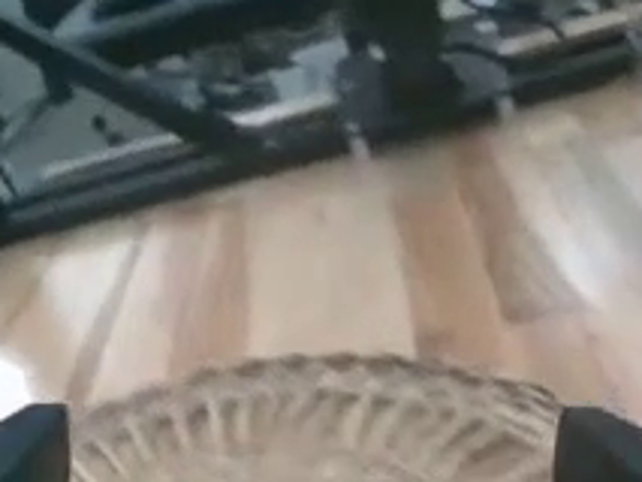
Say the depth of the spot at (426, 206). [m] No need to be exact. 0.63 meters
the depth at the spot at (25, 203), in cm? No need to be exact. 79 centimeters
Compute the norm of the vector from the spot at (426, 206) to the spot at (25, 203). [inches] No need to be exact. 14 inches
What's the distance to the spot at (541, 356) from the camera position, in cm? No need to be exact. 44 centimeters
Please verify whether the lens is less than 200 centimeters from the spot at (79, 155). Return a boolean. True
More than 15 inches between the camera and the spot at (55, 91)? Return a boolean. True
